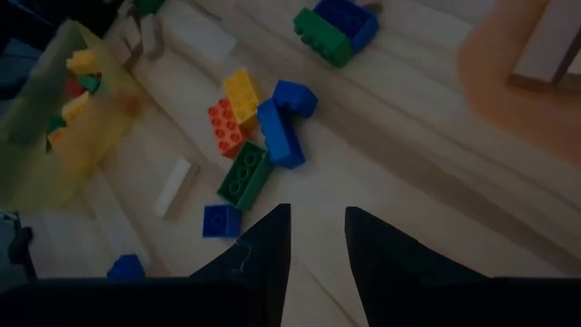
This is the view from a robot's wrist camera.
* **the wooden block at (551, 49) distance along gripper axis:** 126 mm
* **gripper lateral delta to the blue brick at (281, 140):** Left by 21 mm
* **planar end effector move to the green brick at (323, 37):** Right by 18 mm / up by 71 mm
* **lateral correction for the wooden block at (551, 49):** Right
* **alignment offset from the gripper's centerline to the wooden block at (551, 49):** Right by 171 mm / up by 60 mm
